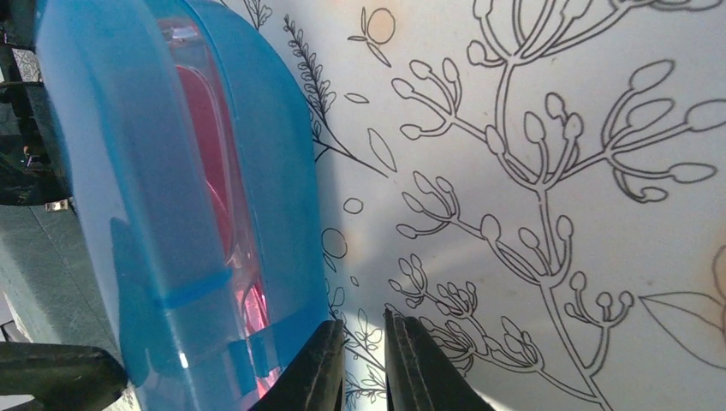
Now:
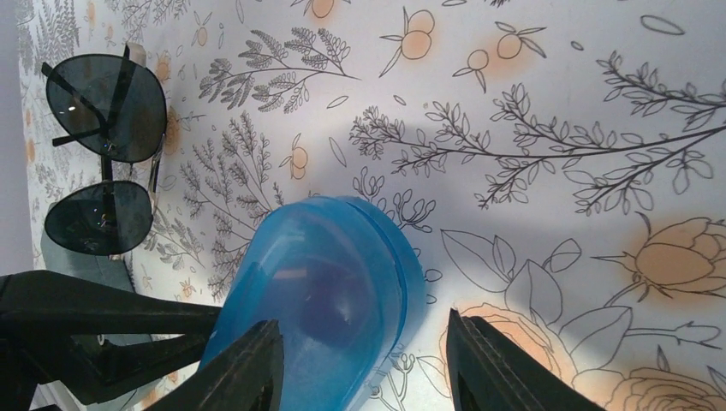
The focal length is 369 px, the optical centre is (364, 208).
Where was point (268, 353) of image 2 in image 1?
on the gripper
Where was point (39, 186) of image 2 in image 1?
out of view
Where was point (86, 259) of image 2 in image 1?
[20, 213]
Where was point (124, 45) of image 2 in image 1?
out of view
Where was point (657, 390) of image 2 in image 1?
out of view
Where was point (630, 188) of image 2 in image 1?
out of view
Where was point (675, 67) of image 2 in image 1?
out of view
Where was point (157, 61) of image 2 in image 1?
out of view
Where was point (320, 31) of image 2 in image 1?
out of view
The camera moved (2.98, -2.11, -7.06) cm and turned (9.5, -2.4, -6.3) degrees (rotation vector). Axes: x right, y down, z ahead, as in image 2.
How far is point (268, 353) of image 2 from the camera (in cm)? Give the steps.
Match in image 1: it moves with the camera, so can't triangulate
Depth by eye ≈ 8.3 cm
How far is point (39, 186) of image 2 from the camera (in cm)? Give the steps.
Match in image 1: out of view, so can't triangulate
Depth by eye ≈ 43.7 cm
